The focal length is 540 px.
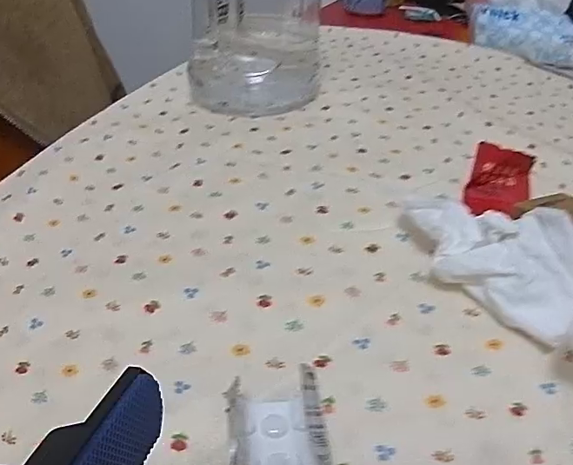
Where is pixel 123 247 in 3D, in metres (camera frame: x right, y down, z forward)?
(-0.095, 0.009, 0.302)

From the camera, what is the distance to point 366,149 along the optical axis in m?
0.397

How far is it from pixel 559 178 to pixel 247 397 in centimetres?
28.8

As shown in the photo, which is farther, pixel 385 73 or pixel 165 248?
pixel 385 73

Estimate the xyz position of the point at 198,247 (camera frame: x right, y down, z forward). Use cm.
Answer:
(-5.0, 0.8, 30.2)

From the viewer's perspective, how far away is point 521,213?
270 mm

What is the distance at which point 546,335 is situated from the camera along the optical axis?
8.94 inches

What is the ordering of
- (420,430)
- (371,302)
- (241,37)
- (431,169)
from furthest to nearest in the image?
(241,37) > (431,169) > (371,302) > (420,430)

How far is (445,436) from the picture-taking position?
0.652 feet

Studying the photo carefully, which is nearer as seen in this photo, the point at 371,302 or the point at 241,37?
the point at 371,302

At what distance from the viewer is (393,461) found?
191mm

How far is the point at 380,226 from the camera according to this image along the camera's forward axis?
31.6cm

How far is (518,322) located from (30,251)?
0.901 ft

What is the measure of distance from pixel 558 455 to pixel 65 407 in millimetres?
209

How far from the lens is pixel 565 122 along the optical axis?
45.3 centimetres

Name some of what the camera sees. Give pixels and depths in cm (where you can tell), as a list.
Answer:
- red packet (498, 178): 32.3 cm
- small clear blister wrapper (278, 439)
- flowered tablecloth (163, 256): 29.5 cm
- tissue box (524, 26): 57.8 cm

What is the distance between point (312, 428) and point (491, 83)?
45.0cm

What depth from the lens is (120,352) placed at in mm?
239
